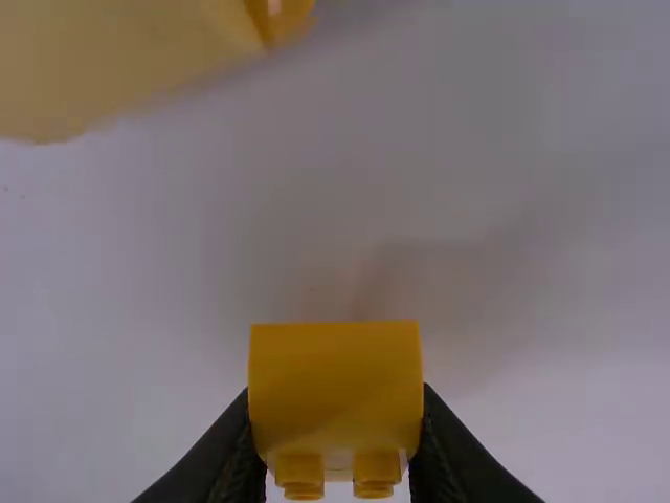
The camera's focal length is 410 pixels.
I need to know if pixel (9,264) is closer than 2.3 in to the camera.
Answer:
nope
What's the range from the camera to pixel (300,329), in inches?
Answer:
3.2
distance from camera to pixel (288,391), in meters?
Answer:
0.079
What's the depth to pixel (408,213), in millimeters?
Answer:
88
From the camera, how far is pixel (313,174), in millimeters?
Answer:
84
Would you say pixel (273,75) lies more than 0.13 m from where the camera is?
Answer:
nope
